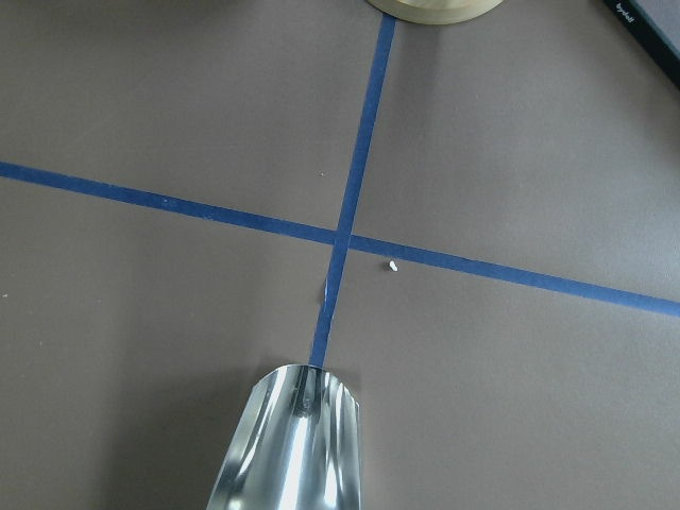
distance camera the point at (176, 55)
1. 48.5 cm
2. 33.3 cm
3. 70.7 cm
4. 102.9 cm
2. 33.3 cm
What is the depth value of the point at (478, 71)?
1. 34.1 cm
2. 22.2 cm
1. 34.1 cm
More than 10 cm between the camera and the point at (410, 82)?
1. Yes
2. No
1. Yes
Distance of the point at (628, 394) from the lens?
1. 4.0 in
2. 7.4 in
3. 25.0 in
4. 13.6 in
4. 13.6 in
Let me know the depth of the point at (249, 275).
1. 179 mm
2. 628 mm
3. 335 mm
3. 335 mm
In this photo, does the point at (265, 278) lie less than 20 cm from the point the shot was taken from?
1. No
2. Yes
1. No
